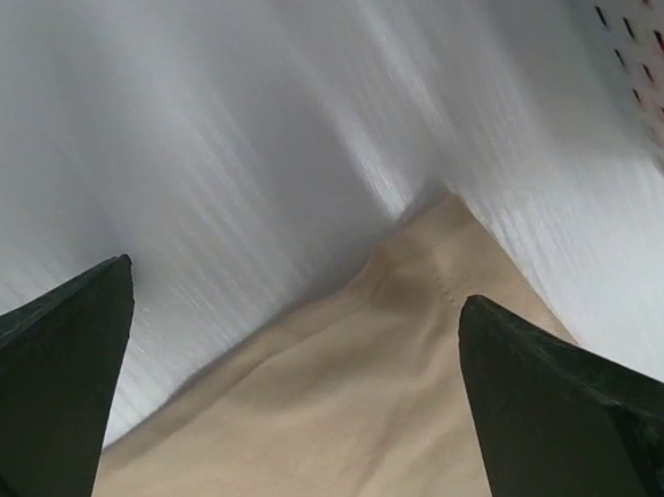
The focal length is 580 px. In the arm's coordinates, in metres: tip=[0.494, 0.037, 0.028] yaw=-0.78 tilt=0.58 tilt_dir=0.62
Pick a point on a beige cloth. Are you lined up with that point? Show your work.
Beige cloth: at (305, 459)
Spot straight below the gripper: (286, 286)
Offset right in the image ~ 0.006 m
Offset up in the image ~ -0.060 m
Image right, in the arm's axes = (cos(yaw), sin(yaw)) = (cos(-0.78), sin(-0.78)) = (0.711, -0.703)
Image up, in the arm's axes = (-sin(yaw), cos(yaw)) = (0.703, 0.711)
Move = offset right * image right + offset up * image up = 0.006 * (0.711, -0.703) + (-0.060) * (0.703, 0.711) = (-0.038, -0.047) m
New position = tip + move = (0.494, 0.037) + (-0.038, -0.047) = (0.456, -0.010) m
Length of the move = sqrt((-0.038)**2 + (-0.047)**2) = 0.060 m
Lined up (within 0.02 m)? 0.060 >= 0.02, so no
